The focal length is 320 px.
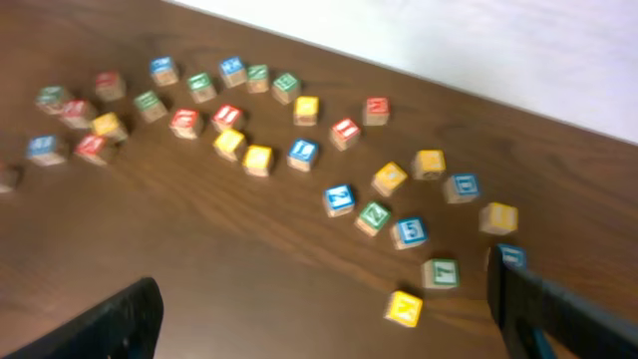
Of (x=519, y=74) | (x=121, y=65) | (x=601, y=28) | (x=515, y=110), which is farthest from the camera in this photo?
(x=121, y=65)

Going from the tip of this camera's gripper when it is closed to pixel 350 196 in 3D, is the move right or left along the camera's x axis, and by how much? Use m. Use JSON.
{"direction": "right", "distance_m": 0.045}

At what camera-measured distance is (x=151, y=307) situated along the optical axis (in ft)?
0.29

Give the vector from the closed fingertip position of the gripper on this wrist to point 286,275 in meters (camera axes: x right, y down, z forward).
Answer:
(-0.036, 0.088, 0.311)

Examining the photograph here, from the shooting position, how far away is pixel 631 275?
0.40 meters

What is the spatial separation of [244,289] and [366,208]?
182mm

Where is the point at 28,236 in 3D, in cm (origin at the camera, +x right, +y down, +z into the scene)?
(-38.5, 7.9, 42.9)

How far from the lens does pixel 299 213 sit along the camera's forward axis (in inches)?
17.33

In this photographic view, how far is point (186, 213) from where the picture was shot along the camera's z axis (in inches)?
17.35

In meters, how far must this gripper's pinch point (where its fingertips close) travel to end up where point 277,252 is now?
0.33

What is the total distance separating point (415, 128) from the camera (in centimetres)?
49.6

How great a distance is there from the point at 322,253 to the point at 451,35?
35.3 cm

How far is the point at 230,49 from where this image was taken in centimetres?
56.7

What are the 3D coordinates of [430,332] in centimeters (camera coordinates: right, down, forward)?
(13.4, 18.1, 37.7)

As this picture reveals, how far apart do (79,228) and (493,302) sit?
0.51 m

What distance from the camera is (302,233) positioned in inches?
16.85

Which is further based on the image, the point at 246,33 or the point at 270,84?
the point at 246,33

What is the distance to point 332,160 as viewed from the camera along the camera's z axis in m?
0.47

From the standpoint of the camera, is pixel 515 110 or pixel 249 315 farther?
pixel 515 110

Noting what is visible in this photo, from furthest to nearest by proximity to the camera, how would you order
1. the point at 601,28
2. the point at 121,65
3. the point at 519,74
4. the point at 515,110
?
1. the point at 121,65
2. the point at 515,110
3. the point at 519,74
4. the point at 601,28

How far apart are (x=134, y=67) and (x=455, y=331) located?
62.9 centimetres

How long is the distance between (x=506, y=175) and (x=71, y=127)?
0.66 meters

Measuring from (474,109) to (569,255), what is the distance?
0.24 metres

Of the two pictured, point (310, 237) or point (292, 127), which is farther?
point (292, 127)

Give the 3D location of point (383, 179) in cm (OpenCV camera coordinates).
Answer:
(8.9, 0.3, 42.7)

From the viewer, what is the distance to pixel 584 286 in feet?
1.30

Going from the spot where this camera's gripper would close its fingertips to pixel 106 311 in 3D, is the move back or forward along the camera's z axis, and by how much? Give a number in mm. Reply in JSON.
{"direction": "back", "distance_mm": 23}
